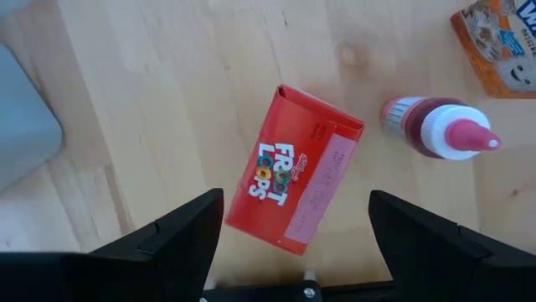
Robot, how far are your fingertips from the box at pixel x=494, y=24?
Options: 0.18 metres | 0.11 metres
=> 0.18 metres
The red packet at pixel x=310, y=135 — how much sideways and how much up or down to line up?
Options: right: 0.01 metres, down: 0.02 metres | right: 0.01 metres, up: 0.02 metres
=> right: 0.01 metres, up: 0.02 metres
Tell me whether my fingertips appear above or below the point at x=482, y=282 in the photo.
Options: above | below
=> above
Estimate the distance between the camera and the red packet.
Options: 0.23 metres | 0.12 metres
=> 0.12 metres
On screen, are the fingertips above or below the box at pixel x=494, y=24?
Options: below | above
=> below
